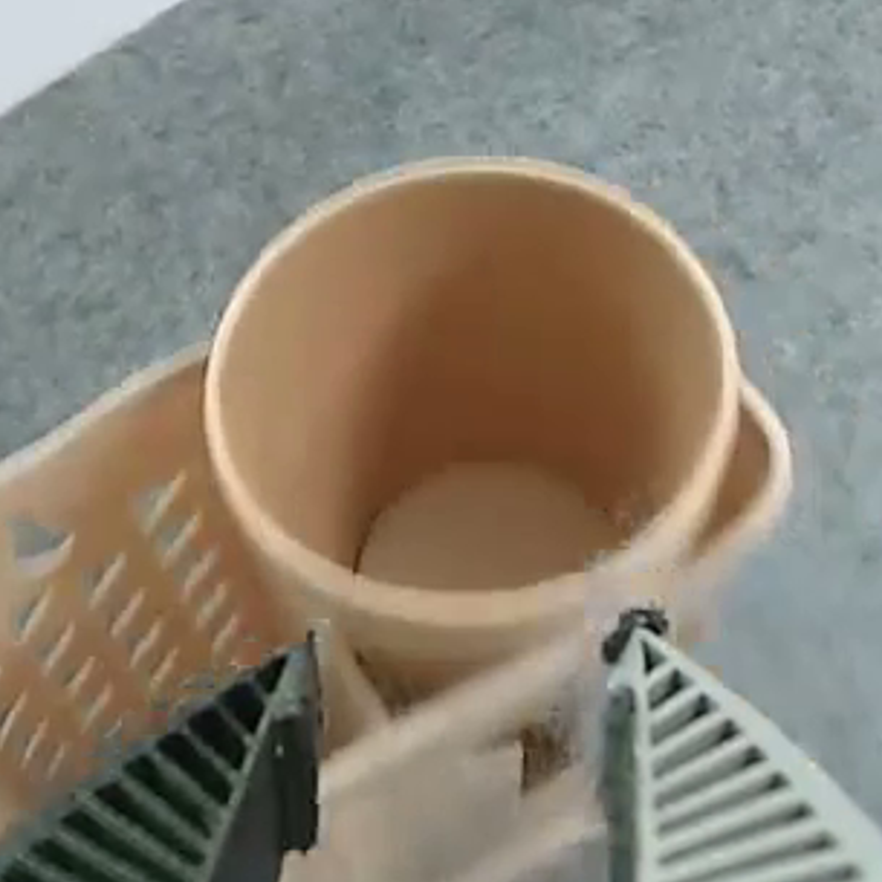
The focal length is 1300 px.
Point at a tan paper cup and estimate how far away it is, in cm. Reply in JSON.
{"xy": [472, 380], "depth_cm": 23.9}
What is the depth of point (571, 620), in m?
0.18
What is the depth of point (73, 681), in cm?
26.6
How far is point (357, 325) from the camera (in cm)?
21.9
